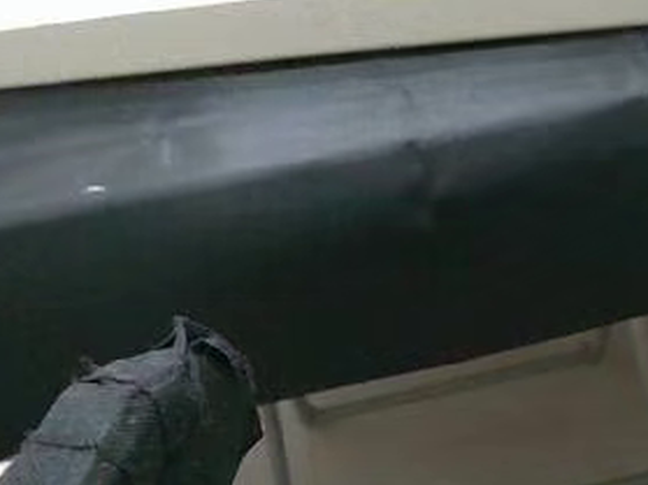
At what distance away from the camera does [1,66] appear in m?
0.561

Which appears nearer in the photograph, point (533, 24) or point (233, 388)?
point (233, 388)

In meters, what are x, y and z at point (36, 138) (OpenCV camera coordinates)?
(-0.139, -0.051, 0.489)

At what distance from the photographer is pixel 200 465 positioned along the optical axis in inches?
3.69

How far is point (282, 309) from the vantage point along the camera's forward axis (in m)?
0.406

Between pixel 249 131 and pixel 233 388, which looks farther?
pixel 249 131

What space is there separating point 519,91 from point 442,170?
6.2 centimetres

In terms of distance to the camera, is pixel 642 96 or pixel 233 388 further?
pixel 642 96

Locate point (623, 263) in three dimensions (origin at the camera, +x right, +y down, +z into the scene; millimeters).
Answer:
(130, 9, 395)

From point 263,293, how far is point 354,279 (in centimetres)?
3.8

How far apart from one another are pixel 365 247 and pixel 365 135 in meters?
0.051

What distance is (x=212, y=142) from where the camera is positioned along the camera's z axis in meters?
0.440

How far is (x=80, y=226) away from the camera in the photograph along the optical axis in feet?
1.330

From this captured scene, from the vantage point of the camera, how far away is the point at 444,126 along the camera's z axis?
0.406 metres

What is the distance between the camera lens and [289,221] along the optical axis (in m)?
0.397

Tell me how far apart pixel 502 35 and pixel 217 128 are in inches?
5.96

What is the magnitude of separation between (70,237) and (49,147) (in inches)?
3.44

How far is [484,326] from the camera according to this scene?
1.330 ft

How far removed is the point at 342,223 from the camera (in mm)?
396

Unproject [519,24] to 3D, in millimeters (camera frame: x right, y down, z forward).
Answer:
(99, -111, 470)

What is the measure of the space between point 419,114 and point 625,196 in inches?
3.91
